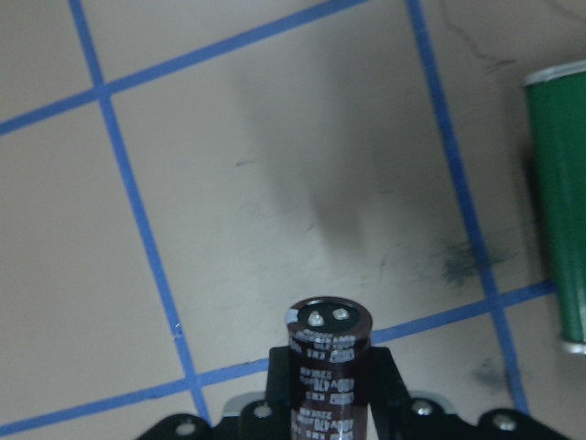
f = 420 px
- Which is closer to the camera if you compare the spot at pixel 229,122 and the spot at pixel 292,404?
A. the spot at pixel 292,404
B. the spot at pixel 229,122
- A
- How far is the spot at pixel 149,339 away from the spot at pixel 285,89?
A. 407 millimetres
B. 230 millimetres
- B
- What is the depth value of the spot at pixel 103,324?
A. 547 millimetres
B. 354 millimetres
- B
